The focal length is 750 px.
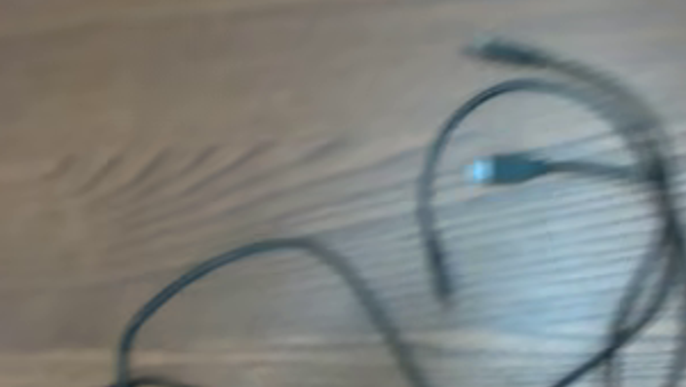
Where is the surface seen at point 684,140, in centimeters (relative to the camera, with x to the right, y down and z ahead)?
(20.2, -3.1, 42.6)

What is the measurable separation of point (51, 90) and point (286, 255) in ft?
0.628

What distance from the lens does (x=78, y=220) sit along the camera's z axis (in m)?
0.481

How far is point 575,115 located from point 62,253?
32.7cm

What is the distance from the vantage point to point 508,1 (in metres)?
0.461

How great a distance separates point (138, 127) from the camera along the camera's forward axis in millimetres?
486

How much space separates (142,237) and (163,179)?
3.8cm

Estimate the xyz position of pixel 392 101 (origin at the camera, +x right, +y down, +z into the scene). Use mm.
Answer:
(31, -56, 461)

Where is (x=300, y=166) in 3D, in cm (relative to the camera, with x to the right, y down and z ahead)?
(-2.5, -1.6, 46.3)

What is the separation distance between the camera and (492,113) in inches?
17.68

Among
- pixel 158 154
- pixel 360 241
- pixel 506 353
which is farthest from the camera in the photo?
pixel 158 154

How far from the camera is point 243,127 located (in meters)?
0.474

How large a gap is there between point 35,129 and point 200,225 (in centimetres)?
12.9

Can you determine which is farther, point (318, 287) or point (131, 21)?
point (131, 21)

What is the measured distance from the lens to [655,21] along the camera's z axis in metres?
0.443

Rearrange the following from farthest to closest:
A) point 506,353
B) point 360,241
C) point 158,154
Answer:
1. point 158,154
2. point 360,241
3. point 506,353

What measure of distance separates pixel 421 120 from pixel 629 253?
14.7cm

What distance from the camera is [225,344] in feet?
1.476

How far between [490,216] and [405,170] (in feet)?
0.190

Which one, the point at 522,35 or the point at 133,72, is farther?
the point at 133,72

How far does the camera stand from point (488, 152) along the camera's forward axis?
445 mm

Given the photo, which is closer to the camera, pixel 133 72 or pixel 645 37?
pixel 645 37

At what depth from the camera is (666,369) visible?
404mm
